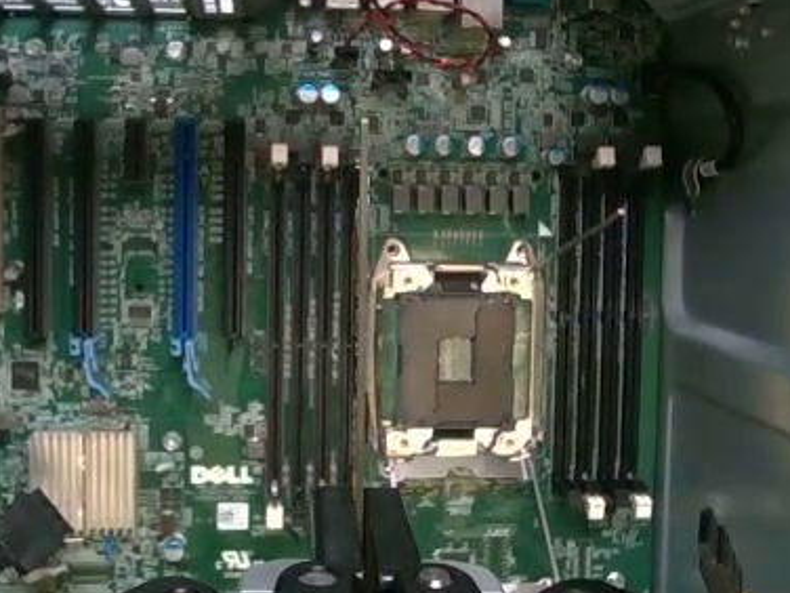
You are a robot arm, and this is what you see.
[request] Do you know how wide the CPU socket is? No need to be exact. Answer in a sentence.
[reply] A gripper closing on the CPU socket needs an opening of about 3 in.
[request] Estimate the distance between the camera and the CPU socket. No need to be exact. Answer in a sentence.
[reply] The estimated depth of the CPU socket from the camera is 14 in.
